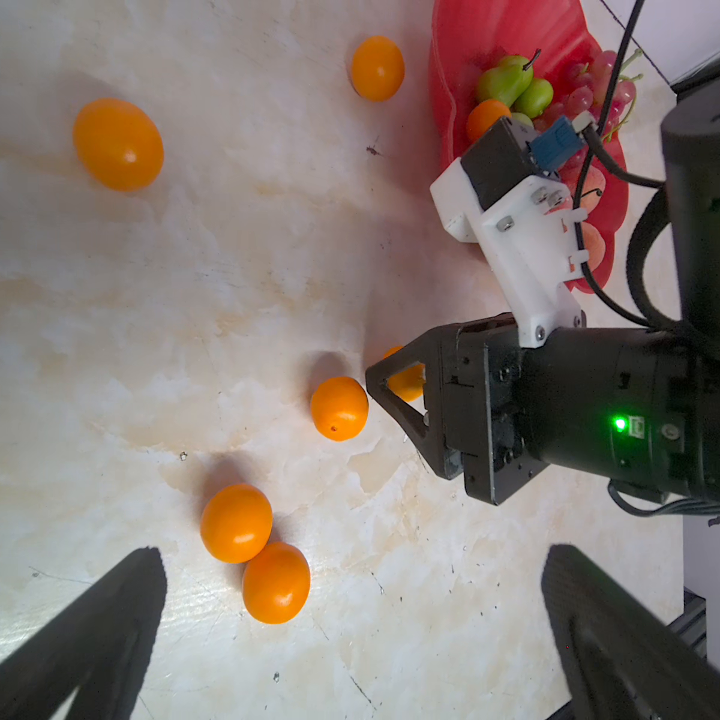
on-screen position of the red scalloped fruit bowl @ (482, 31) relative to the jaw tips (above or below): Above
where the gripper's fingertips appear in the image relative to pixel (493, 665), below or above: Above
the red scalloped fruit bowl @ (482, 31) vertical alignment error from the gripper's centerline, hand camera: Up by 0.15 meters
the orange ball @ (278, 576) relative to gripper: Left by 0.03 meters, then down by 0.09 meters, then forward by 0.06 meters
